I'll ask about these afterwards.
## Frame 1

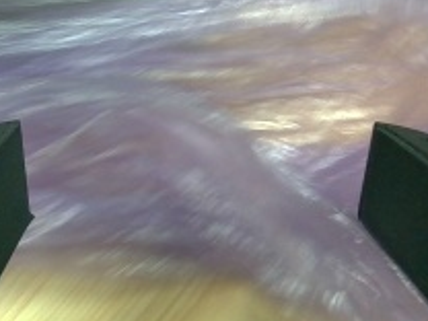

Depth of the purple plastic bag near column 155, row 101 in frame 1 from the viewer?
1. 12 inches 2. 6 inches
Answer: 2. 6 inches
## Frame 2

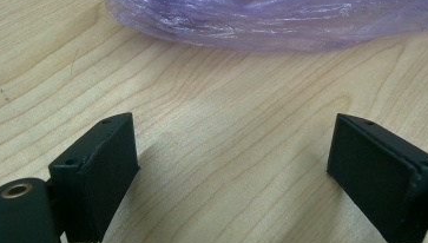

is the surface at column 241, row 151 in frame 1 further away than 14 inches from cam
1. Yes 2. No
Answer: 2. No
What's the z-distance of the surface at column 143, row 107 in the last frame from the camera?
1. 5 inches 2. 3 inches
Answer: 1. 5 inches
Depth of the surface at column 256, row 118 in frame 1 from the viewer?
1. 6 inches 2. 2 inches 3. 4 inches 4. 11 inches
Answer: 1. 6 inches
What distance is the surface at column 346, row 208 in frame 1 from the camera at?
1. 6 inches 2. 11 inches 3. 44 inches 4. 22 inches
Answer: 1. 6 inches
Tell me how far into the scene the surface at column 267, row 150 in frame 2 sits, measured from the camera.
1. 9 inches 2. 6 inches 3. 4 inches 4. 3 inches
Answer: 3. 4 inches
